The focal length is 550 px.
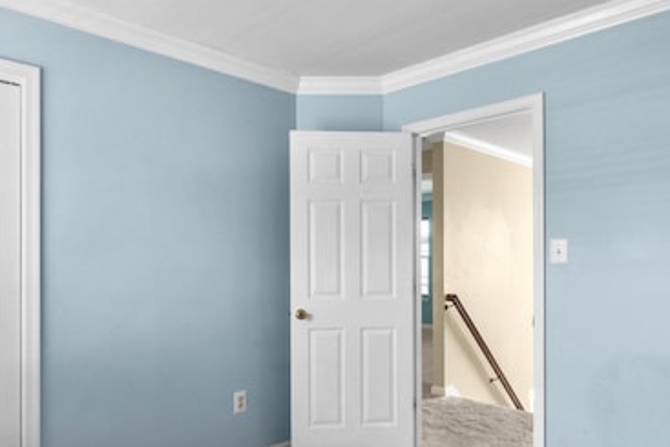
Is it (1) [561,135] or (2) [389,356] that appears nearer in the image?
(1) [561,135]

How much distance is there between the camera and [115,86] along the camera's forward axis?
270 cm

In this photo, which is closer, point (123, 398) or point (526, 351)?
point (123, 398)

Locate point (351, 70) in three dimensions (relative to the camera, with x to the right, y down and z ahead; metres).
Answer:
(0.09, -0.94, 3.45)

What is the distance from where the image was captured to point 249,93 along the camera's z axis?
10.9 feet

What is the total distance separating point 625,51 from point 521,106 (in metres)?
0.52

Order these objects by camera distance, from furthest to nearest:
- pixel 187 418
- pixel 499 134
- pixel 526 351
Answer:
pixel 526 351, pixel 499 134, pixel 187 418

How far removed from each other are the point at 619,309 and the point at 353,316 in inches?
56.4

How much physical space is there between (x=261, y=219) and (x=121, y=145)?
3.15ft

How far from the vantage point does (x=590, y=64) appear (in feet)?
8.84

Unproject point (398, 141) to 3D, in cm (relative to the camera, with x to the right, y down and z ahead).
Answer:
(38, -49, 341)

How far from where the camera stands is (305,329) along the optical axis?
10.7 ft

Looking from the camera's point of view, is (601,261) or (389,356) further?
(389,356)

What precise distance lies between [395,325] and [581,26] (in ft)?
6.11

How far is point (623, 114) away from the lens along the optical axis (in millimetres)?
2578

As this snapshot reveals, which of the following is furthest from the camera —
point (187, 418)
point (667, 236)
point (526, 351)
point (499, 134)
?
point (526, 351)

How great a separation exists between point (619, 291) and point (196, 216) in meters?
2.15

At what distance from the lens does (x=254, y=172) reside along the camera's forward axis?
3.31 metres

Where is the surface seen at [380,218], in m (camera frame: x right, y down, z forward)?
(0.27, -0.03, 3.37)

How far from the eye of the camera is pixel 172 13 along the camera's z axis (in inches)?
104

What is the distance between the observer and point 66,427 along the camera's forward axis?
2.42 m

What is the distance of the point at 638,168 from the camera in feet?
8.29

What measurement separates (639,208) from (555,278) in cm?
50
